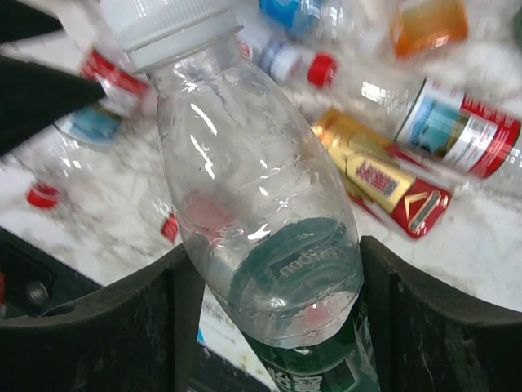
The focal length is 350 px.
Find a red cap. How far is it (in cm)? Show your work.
Location: (324, 65)
Endpoints: (315, 86), (329, 55)
Size in pixels = √((329 - 315)² + (86 - 55)²) = 34 px
Physical size ≈ 3.0 cm
Depth = focal length · physical size / size in pixels = 350 · 3.0 / 34 = 30.9 cm
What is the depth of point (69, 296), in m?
0.451
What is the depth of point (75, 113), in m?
0.212
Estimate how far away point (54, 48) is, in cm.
41.7
